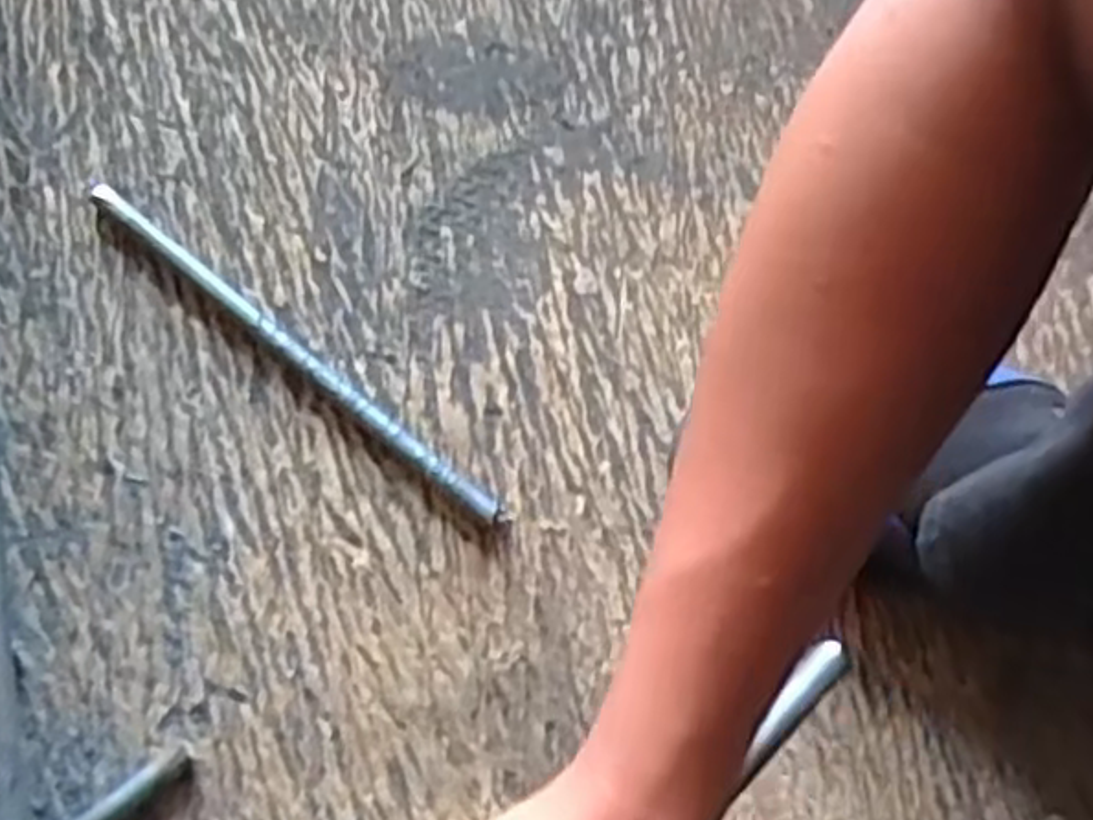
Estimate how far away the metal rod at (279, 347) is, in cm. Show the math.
Edge pixels: (94, 188), (502, 524)
Real size ≈ 25.2 cm
Apparent size = √((502 - 94)² + (524 - 188)²) = 529 px
Focal length ≈ 1170 px
Depth = focal length · real size / apparent size = 1170 · 25.2 / 529 = 55.7 cm
